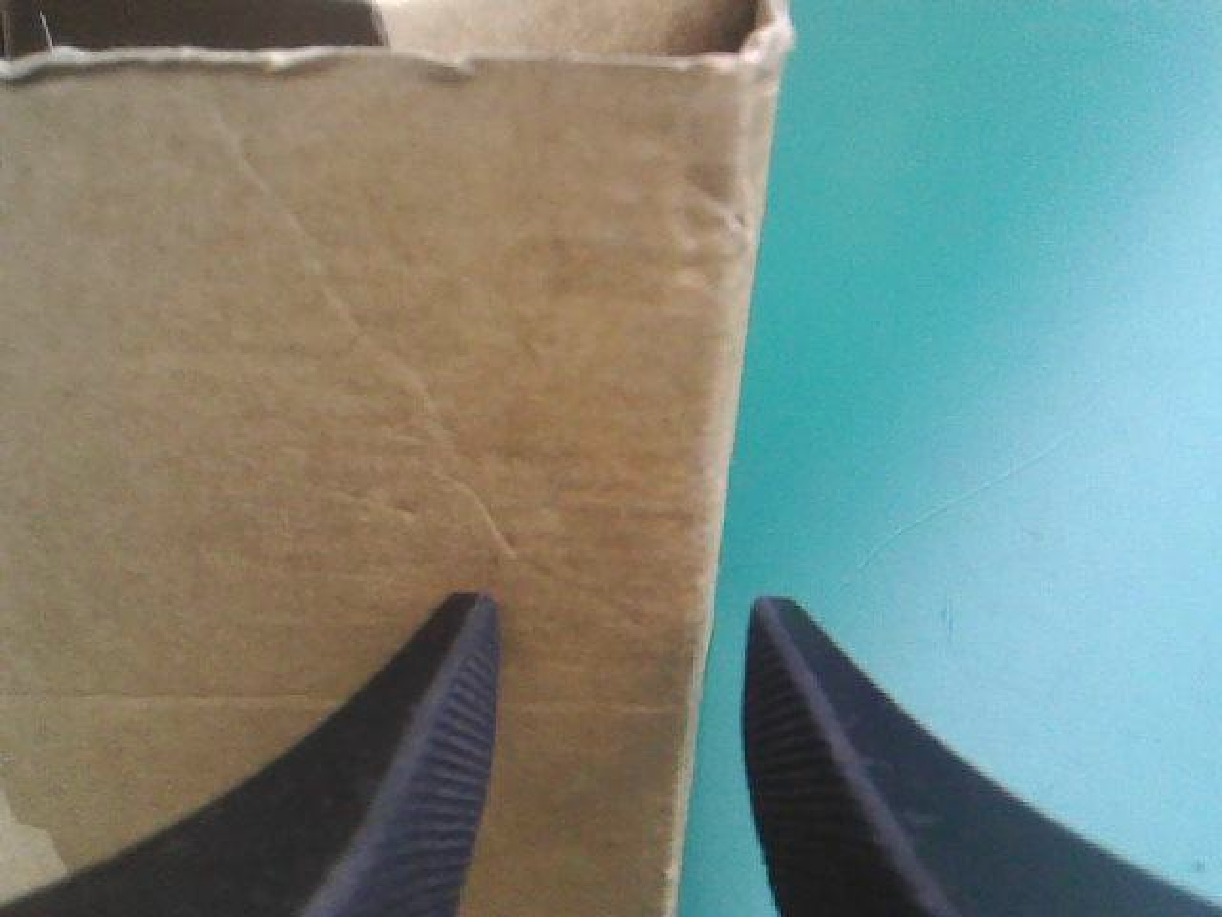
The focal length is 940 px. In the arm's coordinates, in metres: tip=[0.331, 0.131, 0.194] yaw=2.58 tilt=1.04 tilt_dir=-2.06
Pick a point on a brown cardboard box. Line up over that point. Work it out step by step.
Brown cardboard box: at (371, 325)
Going straight down, the gripper lands at: (623, 680)
Gap right in the picture ≈ -0.024 m
Gap up in the picture ≈ 0.023 m
Picture right, in the arm's axes = (cos(yaw), sin(yaw)) = (cos(2.58), sin(2.58)) = (-0.846, 0.533)
Picture up, in the arm's axes = (-sin(yaw), cos(yaw)) = (-0.533, -0.846)
Move = gap right · picture right + gap up · picture up = -0.024 · (-0.846, 0.533) + 0.023 · (-0.533, -0.846) = (0.008, -0.032) m
Target = tip + move = (0.331, 0.131) + (0.008, -0.032) = (0.339, 0.099) m
Distance to move = √(0.008² + (-0.032)²) = 0.033 m
Lined up before the move (within 0.02 m)? 0.033 ≥ 0.02, so no
